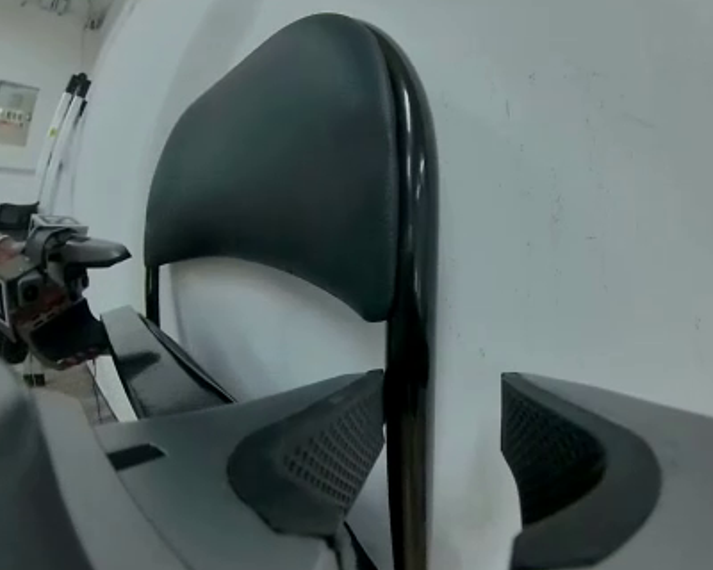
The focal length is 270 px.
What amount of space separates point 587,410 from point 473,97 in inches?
7.04

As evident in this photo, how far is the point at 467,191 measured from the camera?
14.3cm

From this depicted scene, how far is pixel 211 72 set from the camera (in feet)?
0.915

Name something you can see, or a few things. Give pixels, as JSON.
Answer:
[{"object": "upright frame tube", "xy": [409, 367]}]

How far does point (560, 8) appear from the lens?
87 mm

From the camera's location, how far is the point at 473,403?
0.505 feet

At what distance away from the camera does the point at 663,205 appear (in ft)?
0.274

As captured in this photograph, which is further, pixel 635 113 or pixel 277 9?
pixel 277 9

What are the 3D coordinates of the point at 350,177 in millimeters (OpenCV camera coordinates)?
(-5, -54, 131)

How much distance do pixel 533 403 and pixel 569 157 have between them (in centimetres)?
13.6

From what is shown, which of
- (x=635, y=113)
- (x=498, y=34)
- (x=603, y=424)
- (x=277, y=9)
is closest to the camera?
(x=603, y=424)

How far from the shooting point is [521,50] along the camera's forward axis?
111mm

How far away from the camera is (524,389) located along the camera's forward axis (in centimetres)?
8.1

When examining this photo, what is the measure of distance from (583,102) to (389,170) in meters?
0.130

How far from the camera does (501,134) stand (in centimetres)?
13.0

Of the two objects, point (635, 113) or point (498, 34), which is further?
point (498, 34)

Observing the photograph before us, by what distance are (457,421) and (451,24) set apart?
28.1 cm

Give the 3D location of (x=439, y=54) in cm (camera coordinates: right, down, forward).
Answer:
(4.9, -16.2, 14.1)
